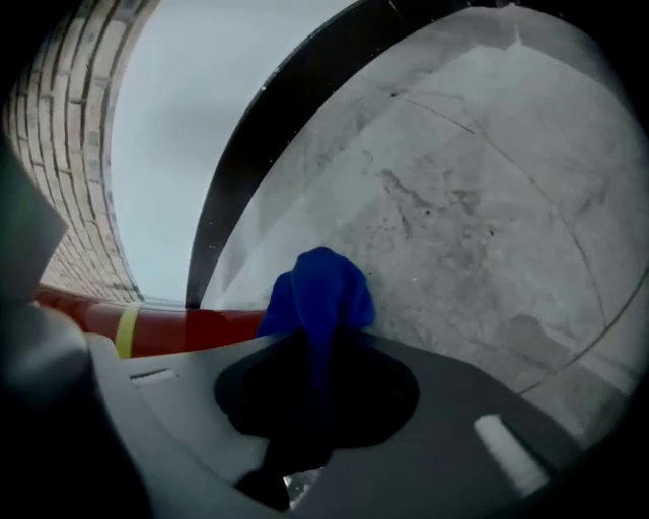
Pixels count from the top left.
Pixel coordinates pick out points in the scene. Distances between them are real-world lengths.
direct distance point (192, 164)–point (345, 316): 368 mm.
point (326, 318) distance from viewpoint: 96 mm.
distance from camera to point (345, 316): 101 mm.
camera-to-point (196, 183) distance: 253 mm.
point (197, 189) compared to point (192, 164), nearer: Point (192, 164).
